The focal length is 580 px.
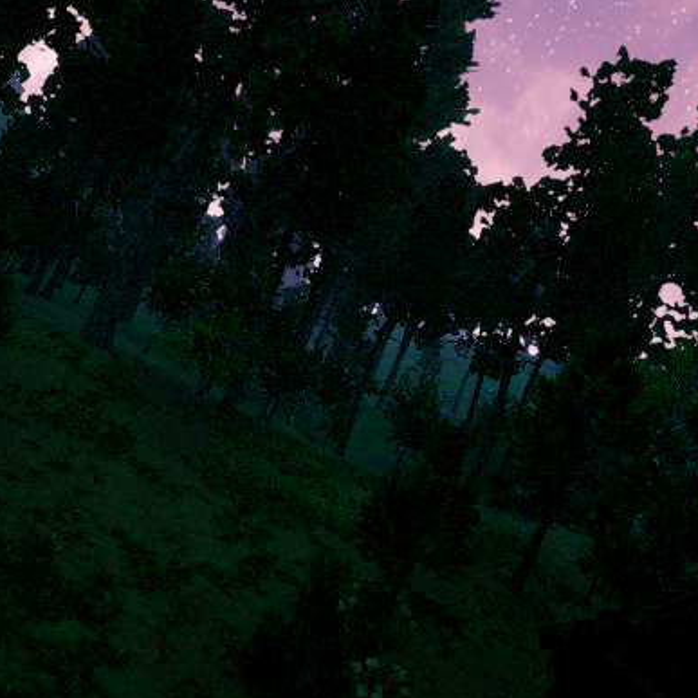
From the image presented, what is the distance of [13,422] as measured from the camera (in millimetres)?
18726

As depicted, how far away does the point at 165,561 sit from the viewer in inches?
569

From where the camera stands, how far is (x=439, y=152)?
65.1m

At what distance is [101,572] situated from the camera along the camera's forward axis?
12835 millimetres

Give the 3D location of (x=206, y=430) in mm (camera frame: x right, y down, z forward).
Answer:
(-6682, 3731, 26495)

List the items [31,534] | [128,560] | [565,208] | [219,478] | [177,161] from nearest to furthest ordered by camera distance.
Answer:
1. [31,534]
2. [128,560]
3. [219,478]
4. [177,161]
5. [565,208]

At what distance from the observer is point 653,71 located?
46886 millimetres

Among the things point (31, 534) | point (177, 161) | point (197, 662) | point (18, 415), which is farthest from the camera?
point (177, 161)

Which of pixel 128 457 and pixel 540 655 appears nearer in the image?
pixel 540 655

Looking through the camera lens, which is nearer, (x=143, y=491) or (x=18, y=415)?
(x=143, y=491)

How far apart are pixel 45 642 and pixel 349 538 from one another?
48.0ft

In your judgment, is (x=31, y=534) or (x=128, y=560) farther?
(x=128, y=560)

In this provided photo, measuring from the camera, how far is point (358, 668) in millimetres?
12785

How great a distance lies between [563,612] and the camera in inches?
1029

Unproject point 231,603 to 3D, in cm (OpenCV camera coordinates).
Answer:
(-293, 618, 1438)

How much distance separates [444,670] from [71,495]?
36.2 ft

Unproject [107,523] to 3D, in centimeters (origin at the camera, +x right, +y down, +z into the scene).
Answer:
(-647, 464, 1510)

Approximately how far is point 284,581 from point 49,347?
1749cm

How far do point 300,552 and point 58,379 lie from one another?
1319 centimetres

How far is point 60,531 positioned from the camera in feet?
44.0

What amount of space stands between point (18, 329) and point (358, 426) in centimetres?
3858

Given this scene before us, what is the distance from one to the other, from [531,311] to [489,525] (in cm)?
1595

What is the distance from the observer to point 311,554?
64.6 ft
